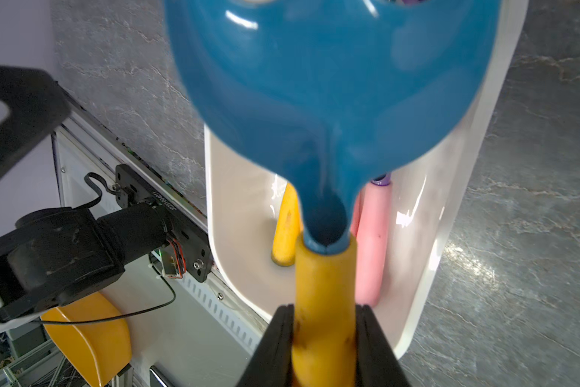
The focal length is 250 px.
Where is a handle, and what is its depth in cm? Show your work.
Position in the image: (324, 313)
Endpoints: (293, 322), (355, 323)
Size in pixels = sqrt((355 - 293)**2 + (323 - 322)**2) = 62 px
Actual size ~ 1.8 cm
Distance from the camera = focal length * actual size / size in pixels = 250 * 1.8 / 62 = 7.3 cm
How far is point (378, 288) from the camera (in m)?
0.192
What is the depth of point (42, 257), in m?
0.236
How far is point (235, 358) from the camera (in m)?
0.360
